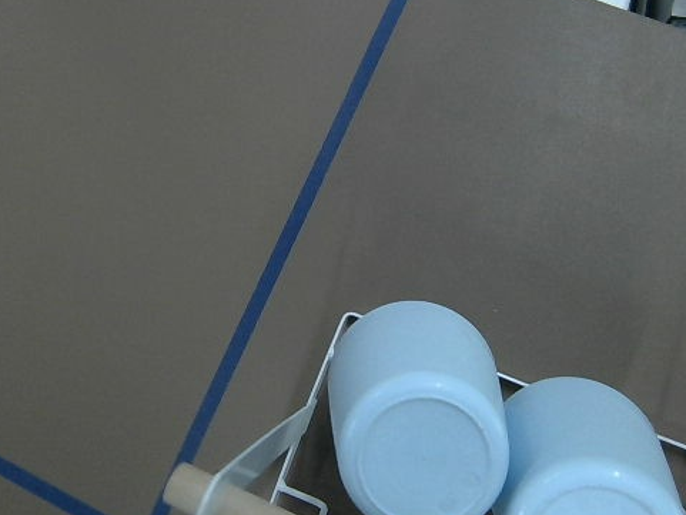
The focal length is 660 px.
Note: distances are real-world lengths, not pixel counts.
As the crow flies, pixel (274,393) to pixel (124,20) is 10.1 inches.
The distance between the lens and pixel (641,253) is 14.4 inches.
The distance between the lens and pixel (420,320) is 10.3 inches.
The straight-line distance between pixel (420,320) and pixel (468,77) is 7.4 inches.
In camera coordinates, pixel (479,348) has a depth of 10.1 inches.
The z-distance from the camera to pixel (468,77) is 15.3 inches.
